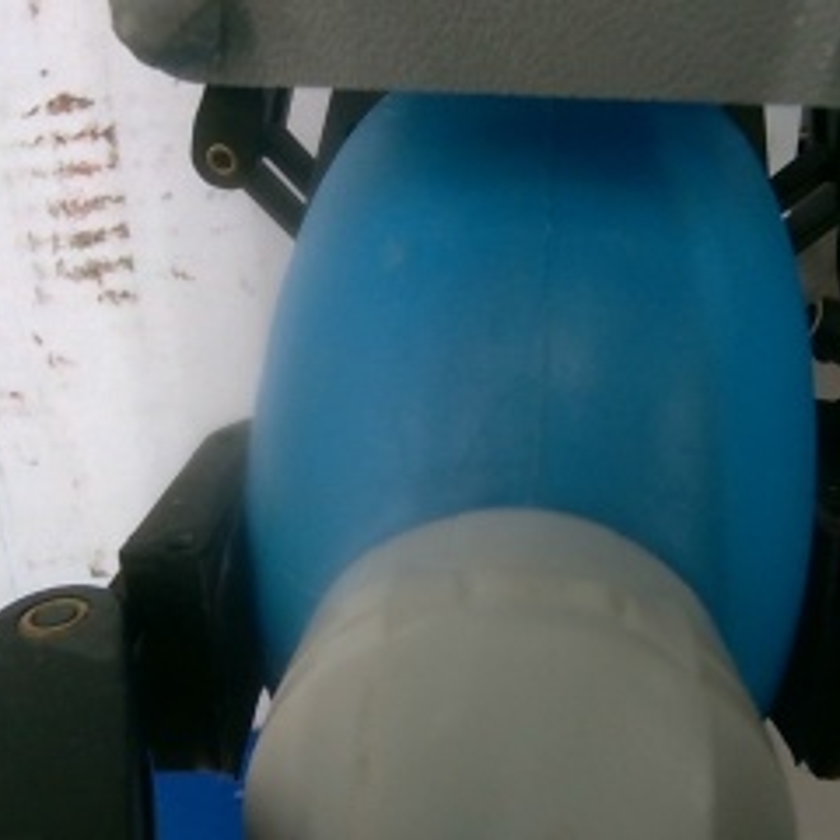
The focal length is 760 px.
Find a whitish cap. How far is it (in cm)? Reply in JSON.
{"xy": [516, 701], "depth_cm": 5.1}
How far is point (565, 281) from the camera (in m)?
0.068
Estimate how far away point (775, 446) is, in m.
0.071
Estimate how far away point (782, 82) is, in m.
0.067
